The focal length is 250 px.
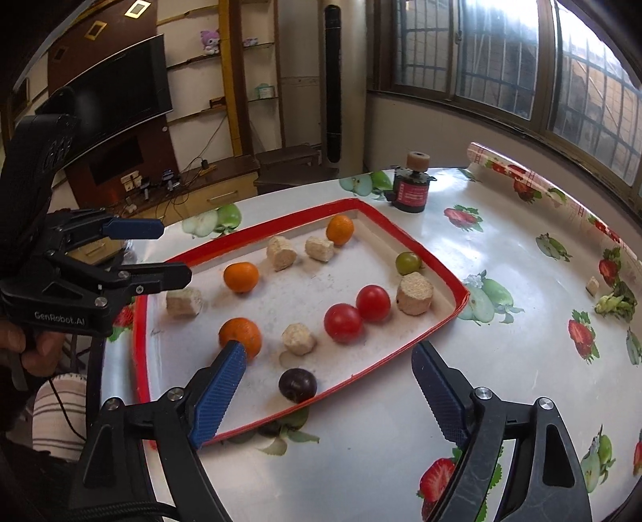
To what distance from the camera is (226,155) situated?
5.844ft

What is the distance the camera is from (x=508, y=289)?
0.796 ft

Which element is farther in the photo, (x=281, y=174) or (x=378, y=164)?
(x=378, y=164)

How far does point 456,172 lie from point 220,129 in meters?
1.88

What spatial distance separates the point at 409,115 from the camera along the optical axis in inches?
55.65

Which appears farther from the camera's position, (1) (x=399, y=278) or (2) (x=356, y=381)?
(1) (x=399, y=278)

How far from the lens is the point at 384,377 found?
7.23 inches

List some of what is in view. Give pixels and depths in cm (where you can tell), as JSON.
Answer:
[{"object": "red-rimmed tray", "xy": [441, 321]}, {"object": "dark plum", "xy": [298, 384], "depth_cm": 15.9}, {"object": "green fruit", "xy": [408, 262], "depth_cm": 24.7}]

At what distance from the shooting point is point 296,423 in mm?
159

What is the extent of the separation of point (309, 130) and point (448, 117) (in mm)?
1206

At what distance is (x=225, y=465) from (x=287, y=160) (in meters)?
1.51

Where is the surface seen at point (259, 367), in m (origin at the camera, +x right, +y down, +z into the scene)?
(-0.056, 0.075, 0.189)

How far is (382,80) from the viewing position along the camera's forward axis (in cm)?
149.1

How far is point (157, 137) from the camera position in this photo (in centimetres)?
134.7

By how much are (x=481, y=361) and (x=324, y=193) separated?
31.4 centimetres

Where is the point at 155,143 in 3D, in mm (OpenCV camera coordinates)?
(-1339, -1036, 1366)

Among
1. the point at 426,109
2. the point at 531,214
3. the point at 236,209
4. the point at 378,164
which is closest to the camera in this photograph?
the point at 236,209

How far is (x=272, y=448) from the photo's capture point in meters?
0.14
